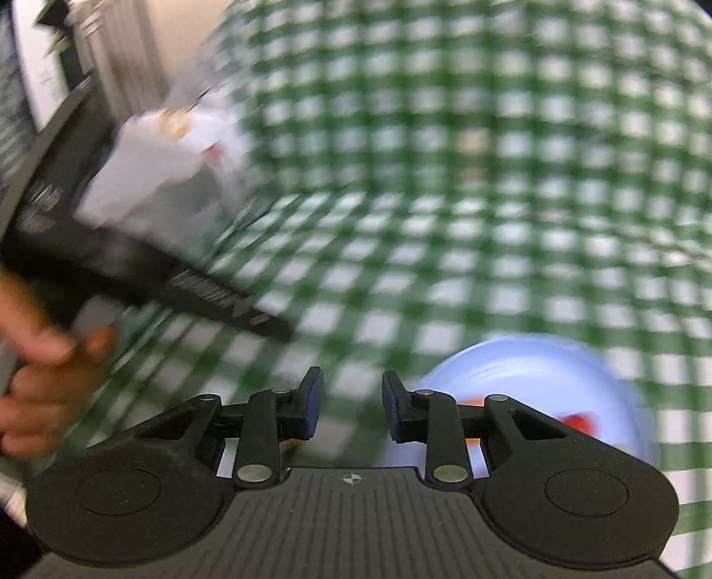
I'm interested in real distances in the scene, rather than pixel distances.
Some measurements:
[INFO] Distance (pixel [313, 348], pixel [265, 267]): 14.9 cm.
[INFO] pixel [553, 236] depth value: 35.0 cm.
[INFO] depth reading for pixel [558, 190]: 38.6 cm.
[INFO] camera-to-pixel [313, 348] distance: 31.2 cm.
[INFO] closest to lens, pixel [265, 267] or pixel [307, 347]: Pixel [307, 347].
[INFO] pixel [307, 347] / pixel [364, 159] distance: 30.9 cm.
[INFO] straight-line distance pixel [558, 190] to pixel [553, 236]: 9.4 cm.
